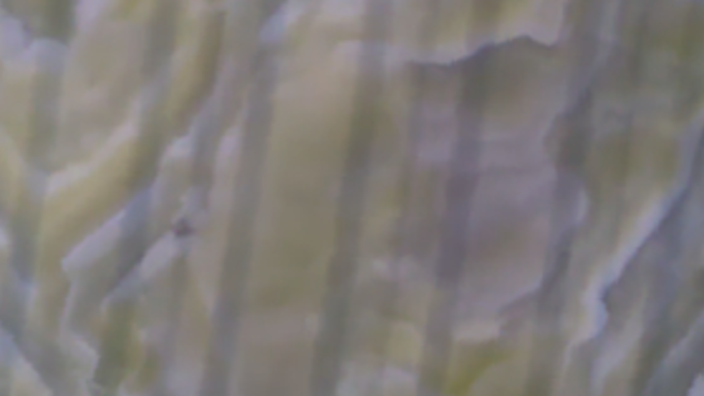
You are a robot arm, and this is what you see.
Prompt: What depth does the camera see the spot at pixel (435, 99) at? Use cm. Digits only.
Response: 43

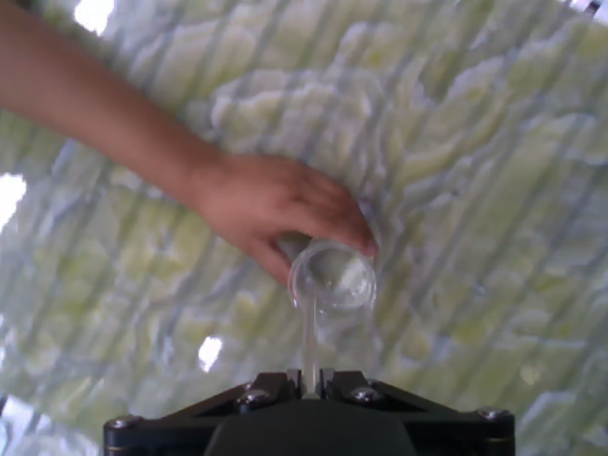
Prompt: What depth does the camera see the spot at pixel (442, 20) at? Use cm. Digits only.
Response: 47

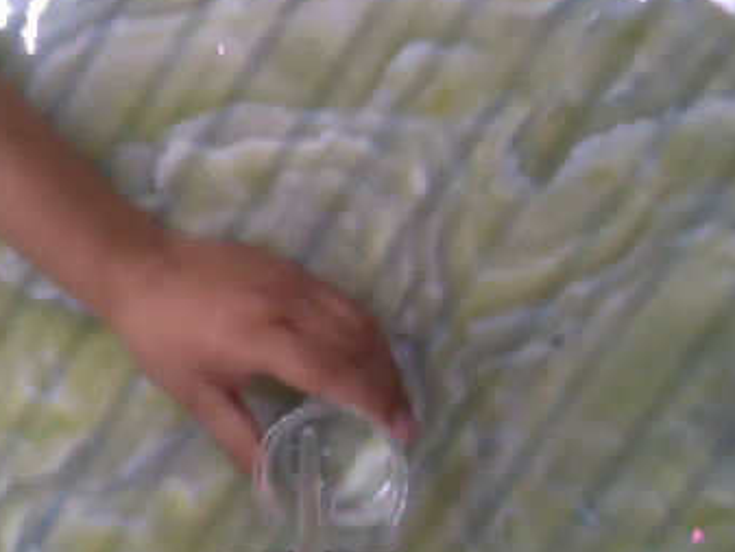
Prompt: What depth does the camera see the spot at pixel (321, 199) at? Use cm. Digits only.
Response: 53

